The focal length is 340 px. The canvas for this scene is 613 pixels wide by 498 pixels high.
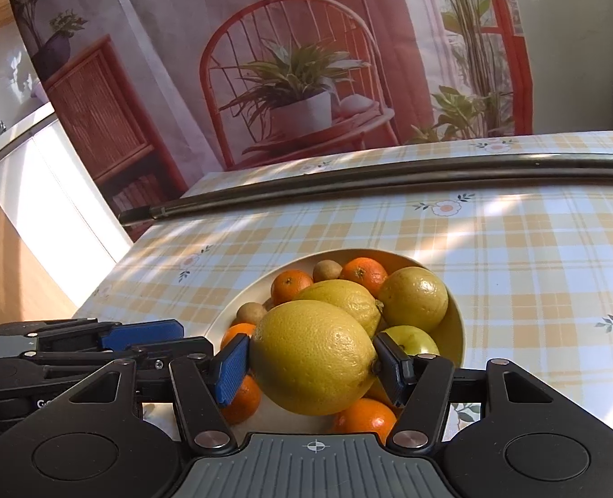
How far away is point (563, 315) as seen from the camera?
18.3 cm

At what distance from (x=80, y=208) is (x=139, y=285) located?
0.973 metres

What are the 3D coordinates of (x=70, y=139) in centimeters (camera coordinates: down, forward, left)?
(-25.8, 60.7, 54.3)

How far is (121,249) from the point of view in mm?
1242

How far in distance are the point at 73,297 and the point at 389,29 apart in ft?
4.422

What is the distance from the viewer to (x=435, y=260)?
27.6 centimetres

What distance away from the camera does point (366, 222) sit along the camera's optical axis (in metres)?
0.355

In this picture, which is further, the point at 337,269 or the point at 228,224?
the point at 228,224

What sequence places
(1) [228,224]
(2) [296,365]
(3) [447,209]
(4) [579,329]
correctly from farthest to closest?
(1) [228,224], (3) [447,209], (4) [579,329], (2) [296,365]

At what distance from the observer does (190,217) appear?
0.540 metres

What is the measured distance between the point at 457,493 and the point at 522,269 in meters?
0.241

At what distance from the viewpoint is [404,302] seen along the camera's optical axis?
0.652 feet

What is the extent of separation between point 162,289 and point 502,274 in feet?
1.224

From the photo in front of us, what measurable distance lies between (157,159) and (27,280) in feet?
2.337

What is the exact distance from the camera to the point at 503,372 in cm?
7.4

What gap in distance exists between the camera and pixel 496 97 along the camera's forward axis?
763 mm

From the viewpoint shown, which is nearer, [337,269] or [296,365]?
[296,365]

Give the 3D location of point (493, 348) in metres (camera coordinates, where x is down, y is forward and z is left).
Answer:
(0.065, 0.192, -0.124)

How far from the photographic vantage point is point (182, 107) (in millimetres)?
656

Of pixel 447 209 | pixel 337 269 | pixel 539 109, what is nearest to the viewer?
pixel 337 269

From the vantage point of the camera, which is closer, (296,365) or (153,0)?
(296,365)

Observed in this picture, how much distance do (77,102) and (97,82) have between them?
2.58 inches

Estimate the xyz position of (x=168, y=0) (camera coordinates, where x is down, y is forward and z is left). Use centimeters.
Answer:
(-51.9, 51.4, 28.8)
